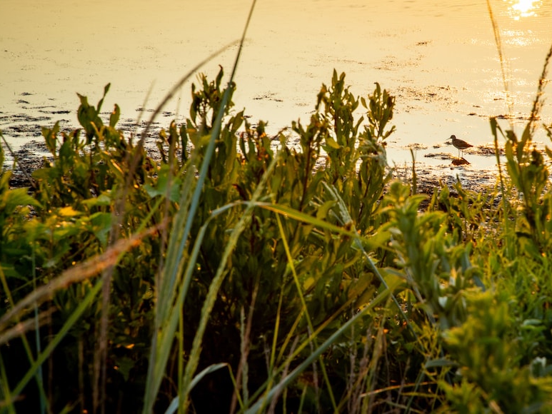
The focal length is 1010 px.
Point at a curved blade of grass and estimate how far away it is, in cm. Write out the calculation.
Position in the image: (58, 338)
Opposite edges: (8, 402), (101, 279)
Apparent size = sqrt((101 - 8)^2 + (402 - 279)^2) = 154 px
Physical size: about 32.0 cm
Depth = focal length * physical size / apparent size = 1010 * 32.0 / 154 = 209.9 cm
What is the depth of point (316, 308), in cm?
266.1
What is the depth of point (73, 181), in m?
2.816
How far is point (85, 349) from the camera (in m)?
2.537
